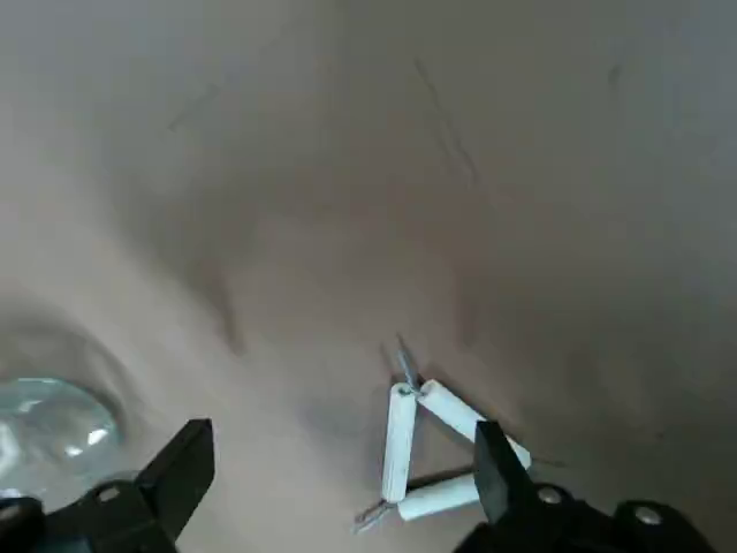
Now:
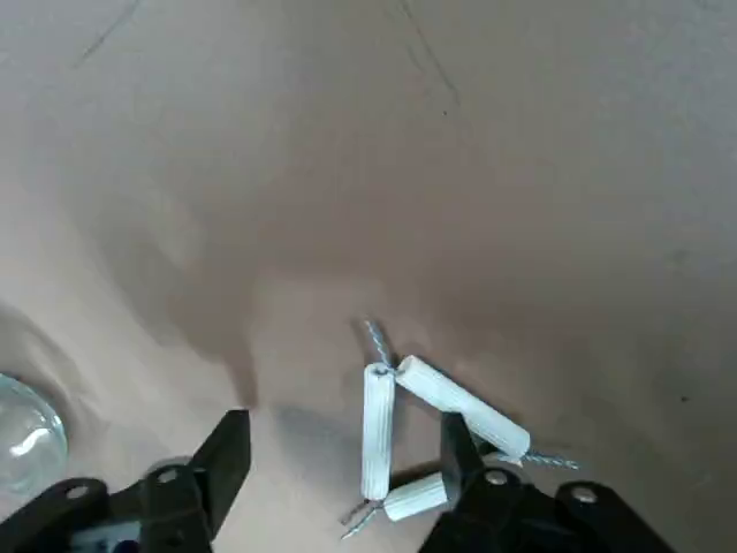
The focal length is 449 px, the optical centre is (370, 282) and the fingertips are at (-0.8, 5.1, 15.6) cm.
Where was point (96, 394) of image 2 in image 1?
[148, 403]
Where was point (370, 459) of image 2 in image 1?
[390, 466]
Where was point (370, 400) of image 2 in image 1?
[394, 416]
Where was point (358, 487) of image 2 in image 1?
[378, 490]
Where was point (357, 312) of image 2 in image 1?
[385, 339]
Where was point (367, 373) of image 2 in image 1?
[393, 392]
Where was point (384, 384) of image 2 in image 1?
[407, 402]
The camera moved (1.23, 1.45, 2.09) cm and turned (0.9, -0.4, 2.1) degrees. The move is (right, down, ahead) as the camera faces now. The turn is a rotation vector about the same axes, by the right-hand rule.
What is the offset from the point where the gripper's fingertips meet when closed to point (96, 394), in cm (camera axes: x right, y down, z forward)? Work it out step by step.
In image 1: (148, 403)
Lens distortion: small
With the camera's turn undone = (148, 403) rotated by (-0.9, 0.4, -2.1) degrees = (156, 418)
Disparity in x = 156 − 96 = 60 px
Pixels from centre = 156 − 370 = -214 px
Depth = (focal length × move right − pixels from centre × move ahead) / disparity = (449 × 1.23 − (-214) × 2.09) / 60 = (552.27 − (-447.26)) / 60 = 999.53 / 60 = 16.7 cm
Right of the camera ≈ -10.4 cm
Down from the camera ≈ 4.2 cm
Offset = (right, down, depth) − fingertips = (-10.4, 4.2, 16.7) − (-0.8, 5.1, 15.6) = (-9.6, -0.9, 1.1) cm
Between the fingers? no
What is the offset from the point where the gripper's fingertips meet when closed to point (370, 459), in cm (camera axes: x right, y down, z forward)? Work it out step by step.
In image 1: (390, 466)
Lens distortion: small
With the camera's turn undone = (390, 466) rotated by (-0.9, 0.4, -2.1) degrees = (400, 473)
Disparity in x = 400 − 370 = 30 px
Pixels from centre = 400 − 370 = 30 px
Depth = (focal length × move right − pixels from centre × move ahead) / disparity = (449 × 1.23 − 30 × 2.09) / 30 = (552.27 − 62.7) / 30 = 489.57 / 30 = 16.3 cm
Right of the camera = (x − centre x) × depth / focal length = (370 − 370) × 16.3 / 449 = 0.0 cm
Down from the camera = (y − centre y) × depth / focal length = (459 − 282) × 16.3 / 449 = 6.4 cm
Offset = (right, down, depth) − fingertips = (0.0, 6.4, 16.3) − (-0.8, 5.1, 15.6) = (0.8, 1.3, 0.7) cm
Between the fingers? maybe
